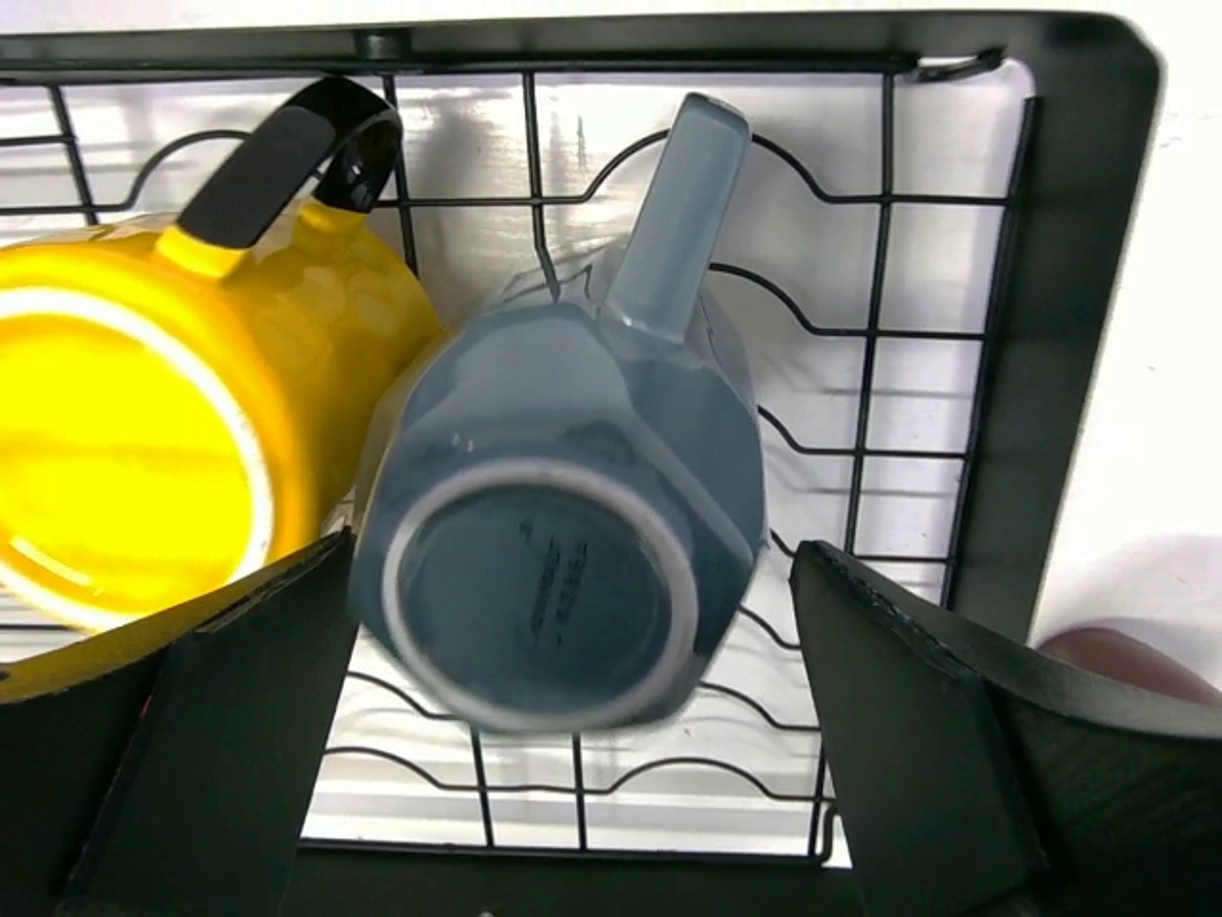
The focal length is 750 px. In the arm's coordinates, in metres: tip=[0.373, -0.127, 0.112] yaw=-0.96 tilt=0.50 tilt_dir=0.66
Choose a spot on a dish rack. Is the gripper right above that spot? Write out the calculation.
Dish rack: pixel (919, 249)
Spot straight below the gripper: (578, 552)
Offset right in the picture: about 0.092 m
Offset up in the picture: about 0.050 m
Picture right, in the arm's axes = (cos(yaw), sin(yaw)) = (cos(-0.96), sin(-0.96)) = (0.574, -0.819)
Picture up, in the arm's axes = (-sin(yaw), cos(yaw)) = (0.819, 0.574)
Move = offset right * picture right + offset up * picture up = 0.092 * (0.574, -0.819) + 0.050 * (0.819, 0.574) = (0.094, -0.047) m
New position = tip + move = (0.373, -0.127) + (0.094, -0.047) = (0.467, -0.174) m
Distance to move = sqrt(0.094^2 + (-0.047)^2) = 0.105 m
Lined up (within 0.02 m)? 0.105 >= 0.02, so no
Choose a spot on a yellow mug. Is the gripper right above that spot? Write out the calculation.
Yellow mug: pixel (201, 362)
Spot straight below the gripper: (578, 552)
Offset right in the picture: about -0.064 m
Offset up in the picture: about 0.040 m
Picture right, in the arm's axes = (cos(yaw), sin(yaw)) = (cos(-0.96), sin(-0.96)) = (0.574, -0.819)
Picture up, in the arm's axes = (-sin(yaw), cos(yaw)) = (0.819, 0.574)
Move = offset right * picture right + offset up * picture up = -0.064 * (0.574, -0.819) + 0.040 * (0.819, 0.574) = (-0.004, 0.075) m
New position = tip + move = (0.373, -0.127) + (-0.004, 0.075) = (0.369, -0.052) m
Distance to move = sqrt((-0.004)^2 + 0.075^2) = 0.075 m
Lined up (within 0.02 m)? 0.075 >= 0.02, so no
